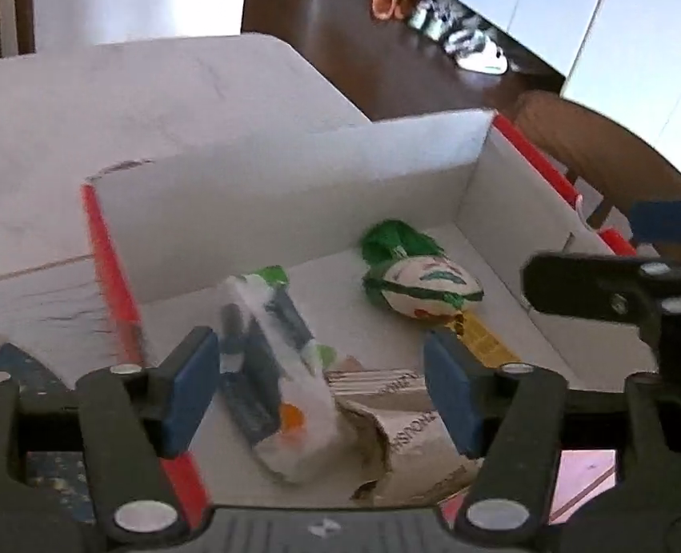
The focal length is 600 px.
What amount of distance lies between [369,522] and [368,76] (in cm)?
214.1

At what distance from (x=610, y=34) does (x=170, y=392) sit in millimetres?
2029

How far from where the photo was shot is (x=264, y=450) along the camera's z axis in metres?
0.305

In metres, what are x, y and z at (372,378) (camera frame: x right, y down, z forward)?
(0.017, 0.056, 0.323)

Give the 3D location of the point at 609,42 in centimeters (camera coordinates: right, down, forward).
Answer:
(90.6, -75.2, 173.7)

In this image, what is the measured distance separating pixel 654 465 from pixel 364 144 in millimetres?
316

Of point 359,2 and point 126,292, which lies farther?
point 359,2

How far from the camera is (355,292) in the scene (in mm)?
409

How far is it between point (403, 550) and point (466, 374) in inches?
2.23

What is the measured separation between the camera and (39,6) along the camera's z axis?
3.499 ft

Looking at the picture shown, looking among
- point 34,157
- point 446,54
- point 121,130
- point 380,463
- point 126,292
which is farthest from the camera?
point 446,54

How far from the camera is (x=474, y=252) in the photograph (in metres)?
0.452

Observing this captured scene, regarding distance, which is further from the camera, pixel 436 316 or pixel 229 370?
pixel 436 316

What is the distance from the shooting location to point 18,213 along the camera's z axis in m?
0.394

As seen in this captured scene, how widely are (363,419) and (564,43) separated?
1992 mm

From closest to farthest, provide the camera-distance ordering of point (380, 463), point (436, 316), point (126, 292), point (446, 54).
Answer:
point (126, 292) < point (380, 463) < point (436, 316) < point (446, 54)

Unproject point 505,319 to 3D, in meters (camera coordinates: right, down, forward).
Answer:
(0.117, 0.032, 0.415)

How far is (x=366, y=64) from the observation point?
83.68 inches

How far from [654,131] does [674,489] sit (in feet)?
6.531

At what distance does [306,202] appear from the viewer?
1.232ft

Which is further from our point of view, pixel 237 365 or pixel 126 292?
pixel 237 365

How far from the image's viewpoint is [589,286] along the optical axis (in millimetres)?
155

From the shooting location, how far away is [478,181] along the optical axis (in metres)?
0.430
